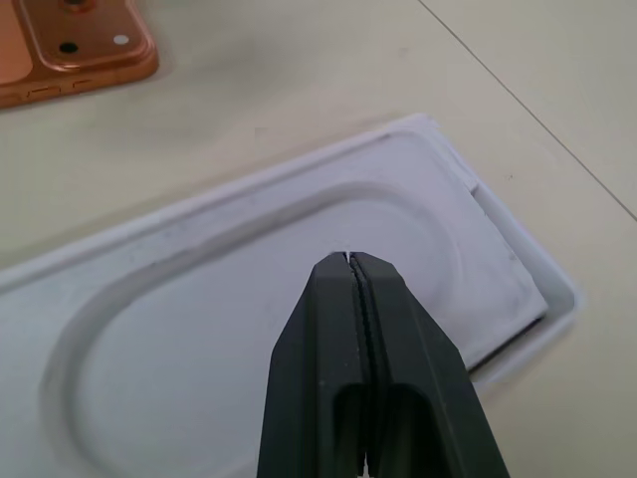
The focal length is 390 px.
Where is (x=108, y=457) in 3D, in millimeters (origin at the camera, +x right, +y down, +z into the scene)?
(-51, 54, 96)

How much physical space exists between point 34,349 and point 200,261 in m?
0.048

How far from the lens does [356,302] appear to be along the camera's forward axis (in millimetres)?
74

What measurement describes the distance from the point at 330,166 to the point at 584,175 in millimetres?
143

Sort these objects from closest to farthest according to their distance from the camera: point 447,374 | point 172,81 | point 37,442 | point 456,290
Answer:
point 447,374 < point 37,442 < point 456,290 < point 172,81

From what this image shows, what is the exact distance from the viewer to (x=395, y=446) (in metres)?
0.060

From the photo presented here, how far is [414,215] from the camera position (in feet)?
0.479

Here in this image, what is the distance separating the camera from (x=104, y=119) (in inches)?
6.72

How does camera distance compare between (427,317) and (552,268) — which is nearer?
(427,317)

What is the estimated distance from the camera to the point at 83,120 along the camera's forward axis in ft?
0.553

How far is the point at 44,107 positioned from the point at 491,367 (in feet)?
0.681

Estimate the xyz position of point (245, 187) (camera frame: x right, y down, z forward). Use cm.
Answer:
(-2.5, -1.9, 14.7)

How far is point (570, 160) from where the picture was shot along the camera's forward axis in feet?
0.687

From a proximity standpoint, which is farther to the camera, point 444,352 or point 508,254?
point 508,254

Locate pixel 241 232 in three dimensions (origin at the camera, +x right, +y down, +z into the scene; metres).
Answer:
(-0.024, -0.002, 0.132)

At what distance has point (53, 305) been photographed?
0.108 metres

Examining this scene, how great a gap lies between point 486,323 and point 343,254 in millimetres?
68

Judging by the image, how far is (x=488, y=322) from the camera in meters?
0.132

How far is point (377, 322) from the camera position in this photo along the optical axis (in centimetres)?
6.7

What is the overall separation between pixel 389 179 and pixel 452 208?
0.088ft

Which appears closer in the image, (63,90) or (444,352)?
(444,352)

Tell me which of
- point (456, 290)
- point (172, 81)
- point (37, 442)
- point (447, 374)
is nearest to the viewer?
point (447, 374)

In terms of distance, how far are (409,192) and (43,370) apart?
5.06 inches
